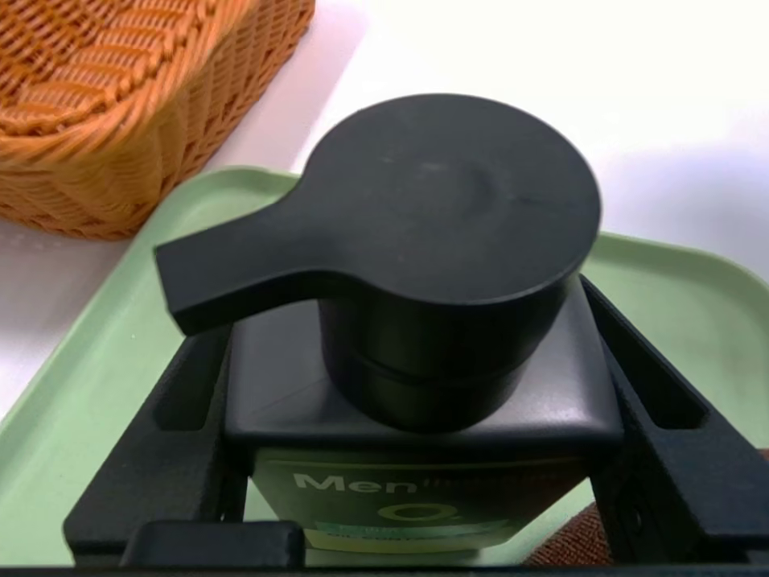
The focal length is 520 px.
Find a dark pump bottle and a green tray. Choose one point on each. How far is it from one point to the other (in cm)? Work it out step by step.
Dark pump bottle: pixel (424, 414), depth ≈ 7.5 cm
Green tray: pixel (703, 308), depth ≈ 21.0 cm
Gap across the image ≈ 13.1 cm
Depth gap = 21.0 - 7.5 = 13.5 cm
Distance = √(gap across the image² + depth gap²) = √(13.1² + 13.5²) = 18.8 cm
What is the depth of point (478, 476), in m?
0.09
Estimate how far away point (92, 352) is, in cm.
21.1
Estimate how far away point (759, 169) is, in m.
0.26
